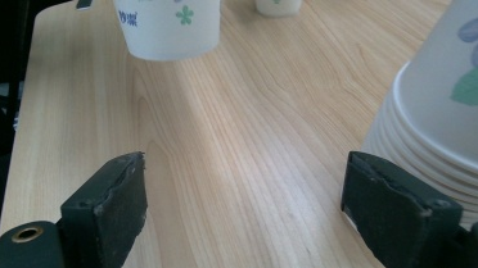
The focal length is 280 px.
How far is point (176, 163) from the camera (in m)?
0.226
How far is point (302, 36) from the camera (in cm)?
30.4
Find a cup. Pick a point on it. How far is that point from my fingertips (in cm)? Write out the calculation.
Where the fingertips would meet: pixel (243, 169), depth: about 11.2 cm
Cup: pixel (170, 27), depth: about 13.5 cm
Ahead = object depth - fingertip depth = 13.5 - 11.2 = 2.3 cm
Right of the fingertips: about -3.4 cm
Down from the fingertips: about -6.8 cm
Straight-line distance = sqrt(ahead^2 + right^2 + down^2) = sqrt(2.3^2 + (-3.4)^2 + (-6.8)^2) = 7.9 cm
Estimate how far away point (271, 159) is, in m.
0.217
